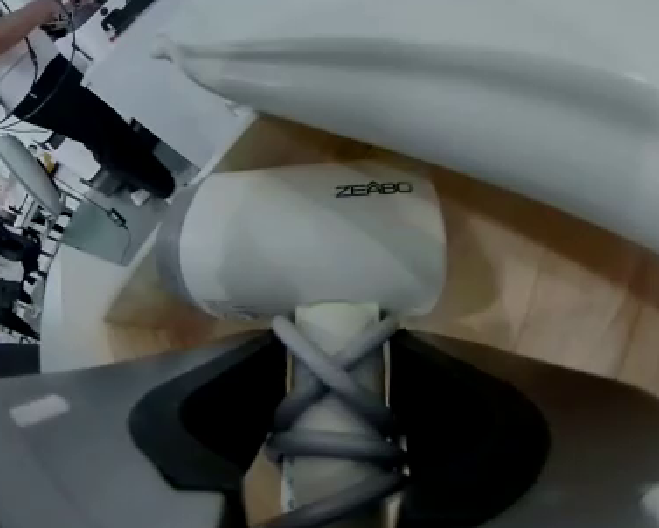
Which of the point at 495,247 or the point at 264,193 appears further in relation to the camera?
the point at 495,247

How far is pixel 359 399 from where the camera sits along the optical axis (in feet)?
0.28

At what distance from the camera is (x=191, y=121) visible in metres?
0.74

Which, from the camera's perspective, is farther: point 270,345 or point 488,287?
point 488,287

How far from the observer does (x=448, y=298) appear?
0.14m

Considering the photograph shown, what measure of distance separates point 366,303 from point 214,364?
5.3cm

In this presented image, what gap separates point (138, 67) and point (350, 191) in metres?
0.82

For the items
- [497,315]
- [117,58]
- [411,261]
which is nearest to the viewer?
[411,261]

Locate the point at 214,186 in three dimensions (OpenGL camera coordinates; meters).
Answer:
(-0.046, 0.029, -0.096)

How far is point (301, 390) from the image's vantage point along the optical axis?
87 mm

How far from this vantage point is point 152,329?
0.564ft

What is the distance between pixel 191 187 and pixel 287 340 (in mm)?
71

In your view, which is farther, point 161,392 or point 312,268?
point 312,268

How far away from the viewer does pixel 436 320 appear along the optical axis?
5.61 inches

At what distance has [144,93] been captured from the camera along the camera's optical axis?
57.6cm

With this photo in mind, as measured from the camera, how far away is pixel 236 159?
138 millimetres

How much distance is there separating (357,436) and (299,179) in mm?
90

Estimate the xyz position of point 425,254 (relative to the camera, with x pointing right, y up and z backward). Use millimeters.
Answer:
(32, 2, -87)

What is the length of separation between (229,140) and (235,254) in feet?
0.26

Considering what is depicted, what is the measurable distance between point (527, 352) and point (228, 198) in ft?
0.51

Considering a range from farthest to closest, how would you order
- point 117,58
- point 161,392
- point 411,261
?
point 117,58 > point 411,261 > point 161,392

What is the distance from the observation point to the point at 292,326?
0.10 meters

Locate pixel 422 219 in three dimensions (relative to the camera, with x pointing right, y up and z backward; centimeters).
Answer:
(3.1, 1.4, -8.5)
